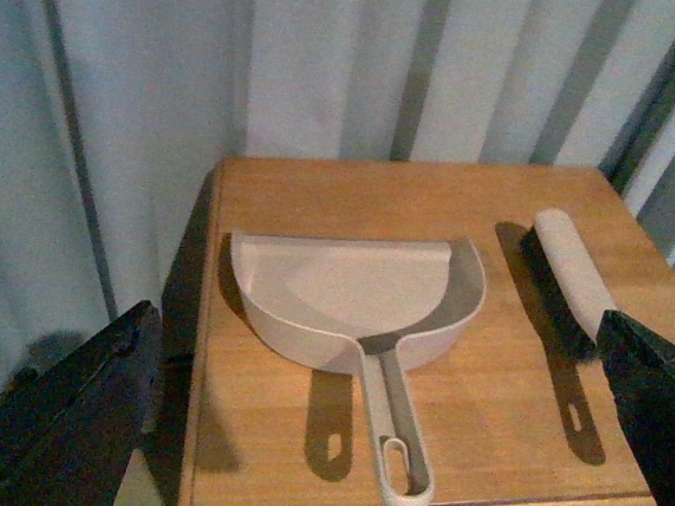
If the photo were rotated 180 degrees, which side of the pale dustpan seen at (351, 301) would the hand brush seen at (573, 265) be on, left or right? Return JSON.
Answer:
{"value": "left"}
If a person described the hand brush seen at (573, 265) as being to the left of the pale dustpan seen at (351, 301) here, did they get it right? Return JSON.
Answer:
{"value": "no"}
